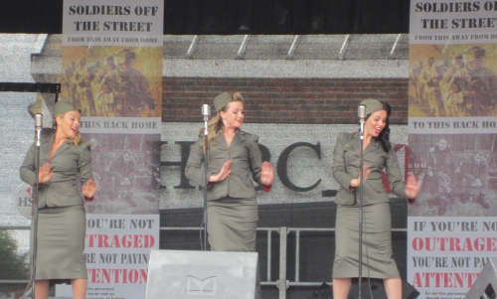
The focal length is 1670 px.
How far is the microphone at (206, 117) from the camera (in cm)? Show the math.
Opposite edges: (206, 103), (206, 135)
Real span parallel to the image plane ~ 18.9 cm
Span in pixels = 135 - 103 = 32 px
Depth = focal length * real span / span in pixels = 1670 * 18.9 / 32 = 986.3 cm
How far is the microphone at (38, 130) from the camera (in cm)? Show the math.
Opposite edges: (38, 113), (38, 146)
Real span parallel to the image plane ~ 19.8 cm
Span in pixels = 146 - 113 = 33 px
Depth = focal length * real span / span in pixels = 1670 * 19.8 / 33 = 1002.0 cm
